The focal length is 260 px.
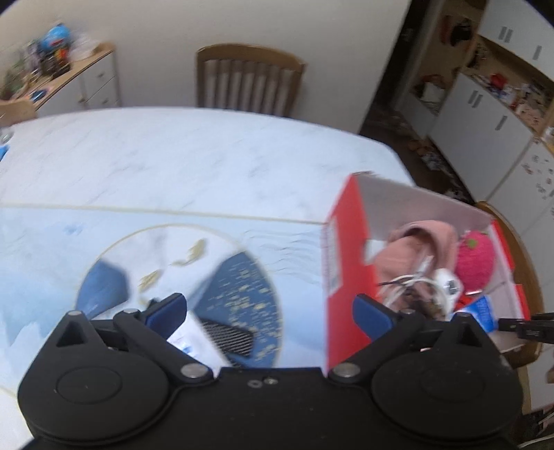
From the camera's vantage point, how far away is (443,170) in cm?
201.4

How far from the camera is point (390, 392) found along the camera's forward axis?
0.048 m

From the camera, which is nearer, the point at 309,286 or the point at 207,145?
the point at 309,286

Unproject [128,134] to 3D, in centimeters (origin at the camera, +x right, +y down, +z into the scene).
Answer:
(-28.4, -20.1, 42.9)

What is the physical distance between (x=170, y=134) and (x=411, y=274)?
0.468 meters

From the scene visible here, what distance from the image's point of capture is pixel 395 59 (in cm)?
213.9

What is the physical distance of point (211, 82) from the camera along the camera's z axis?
967 mm

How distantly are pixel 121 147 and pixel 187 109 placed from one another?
0.589 ft

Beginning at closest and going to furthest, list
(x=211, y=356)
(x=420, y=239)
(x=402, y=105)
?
(x=211, y=356) → (x=420, y=239) → (x=402, y=105)

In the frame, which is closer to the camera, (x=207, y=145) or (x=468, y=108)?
(x=207, y=145)

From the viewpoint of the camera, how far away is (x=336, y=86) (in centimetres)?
107.5

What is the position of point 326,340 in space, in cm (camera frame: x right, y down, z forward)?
(6.2, 11.9, 27.2)

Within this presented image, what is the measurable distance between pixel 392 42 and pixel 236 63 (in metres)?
0.736

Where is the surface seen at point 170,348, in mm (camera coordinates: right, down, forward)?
(-30, 34, 68)

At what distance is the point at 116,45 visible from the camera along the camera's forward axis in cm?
77.6

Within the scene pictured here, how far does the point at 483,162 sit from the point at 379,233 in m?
1.956

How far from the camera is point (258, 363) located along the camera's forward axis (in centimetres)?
24.6

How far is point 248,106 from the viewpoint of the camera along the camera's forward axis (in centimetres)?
108.0

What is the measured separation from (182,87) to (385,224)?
3.716 feet

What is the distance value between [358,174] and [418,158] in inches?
91.80

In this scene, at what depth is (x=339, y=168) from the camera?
46.1 cm

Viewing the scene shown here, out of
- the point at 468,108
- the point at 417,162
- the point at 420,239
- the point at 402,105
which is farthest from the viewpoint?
the point at 402,105

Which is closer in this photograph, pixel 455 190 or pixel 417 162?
pixel 455 190
